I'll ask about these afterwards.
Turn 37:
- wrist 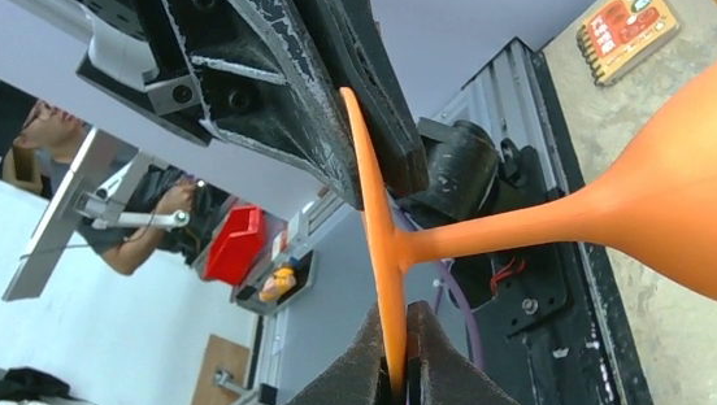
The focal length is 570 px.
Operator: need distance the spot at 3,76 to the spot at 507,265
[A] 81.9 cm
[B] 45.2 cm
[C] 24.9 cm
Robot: A
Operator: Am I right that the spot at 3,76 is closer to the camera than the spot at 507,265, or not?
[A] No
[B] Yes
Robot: A
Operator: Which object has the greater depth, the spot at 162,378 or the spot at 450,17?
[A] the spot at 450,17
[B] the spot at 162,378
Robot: B
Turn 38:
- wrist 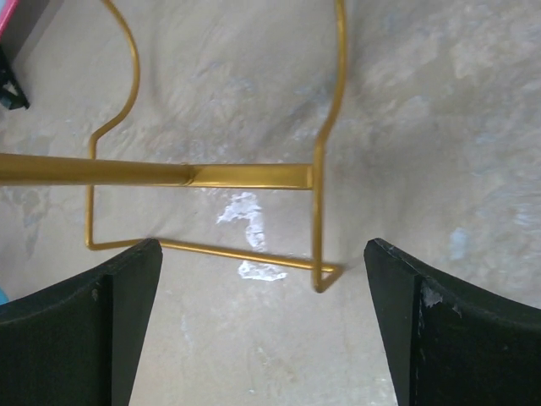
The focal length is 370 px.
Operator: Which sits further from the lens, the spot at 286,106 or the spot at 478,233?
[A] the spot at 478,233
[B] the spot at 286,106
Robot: B
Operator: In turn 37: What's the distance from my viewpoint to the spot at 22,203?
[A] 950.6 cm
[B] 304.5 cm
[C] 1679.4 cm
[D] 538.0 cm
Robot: B
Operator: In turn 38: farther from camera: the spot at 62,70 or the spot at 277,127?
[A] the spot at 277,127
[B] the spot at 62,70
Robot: B
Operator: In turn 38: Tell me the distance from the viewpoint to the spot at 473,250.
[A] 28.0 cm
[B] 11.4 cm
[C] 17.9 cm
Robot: C
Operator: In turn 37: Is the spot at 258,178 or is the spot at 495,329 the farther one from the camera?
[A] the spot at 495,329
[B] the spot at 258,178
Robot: B
